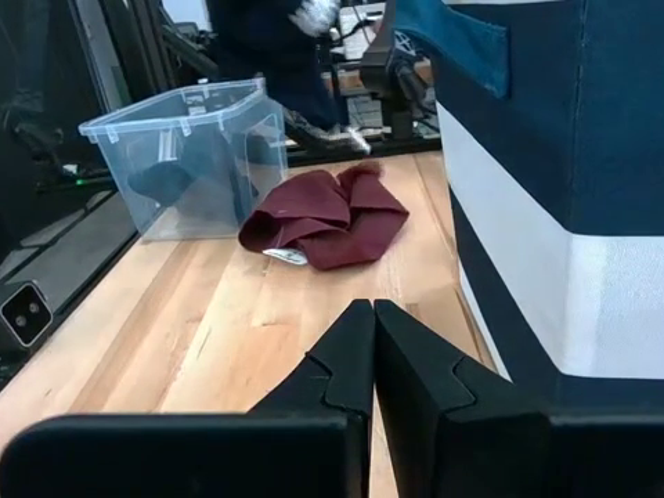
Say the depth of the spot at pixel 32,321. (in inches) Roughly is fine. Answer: It's 15 in away.
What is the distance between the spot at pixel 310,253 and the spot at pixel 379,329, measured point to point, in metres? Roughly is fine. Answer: It's about 0.36 m.
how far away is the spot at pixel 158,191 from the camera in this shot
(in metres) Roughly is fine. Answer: It's 0.51 m away.
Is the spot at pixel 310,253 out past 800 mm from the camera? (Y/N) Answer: N
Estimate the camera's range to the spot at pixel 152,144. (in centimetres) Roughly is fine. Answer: Estimated at 48 cm.
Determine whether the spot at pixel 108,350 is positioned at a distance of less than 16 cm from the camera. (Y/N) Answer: N
